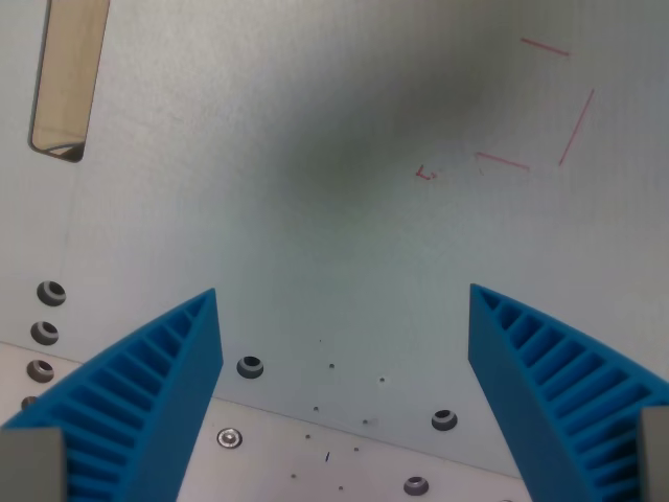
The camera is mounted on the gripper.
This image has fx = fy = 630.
> Which is closer to the camera if you compare the spot at (129, 180) and the spot at (462, 440)? Tell me briefly.
The spot at (129, 180) is the nearer one.
> please estimate depth for the spot at (415, 122)
Tell me briefly.
Around 11.8 inches.
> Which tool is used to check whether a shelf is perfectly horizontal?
A spirit level is used to check that a shelf is horizontal.
> Give me the range from the camera to the white table at (345, 209). Tell me briefly.
Looks like 12.5 inches.
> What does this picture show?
A view between two blue ribbed gripper fingers looking onto a pale, scuffed surface with red marks, several dark-rimmed holes and a shiny rectangular strip near one corner.
> What's the camera's distance to the spot at (87, 17)? Tell me briefly.
Looks like 10.9 inches.
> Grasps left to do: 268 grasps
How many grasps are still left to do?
There are 268 grasps left to do.
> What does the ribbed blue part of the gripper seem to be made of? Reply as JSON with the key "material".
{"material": "plastic or rubber"}
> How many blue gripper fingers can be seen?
There are two blue gripper fingers.
